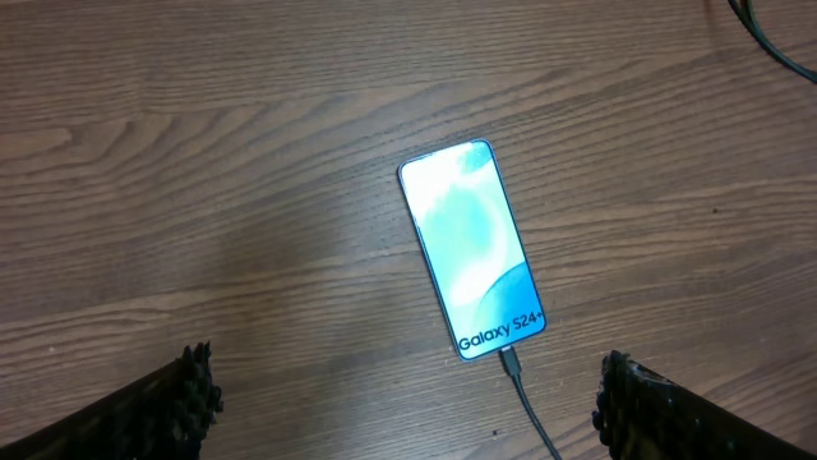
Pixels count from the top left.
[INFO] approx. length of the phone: 15.8 centimeters
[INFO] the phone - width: 7.3 centimeters
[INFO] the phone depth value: 31.5 centimeters
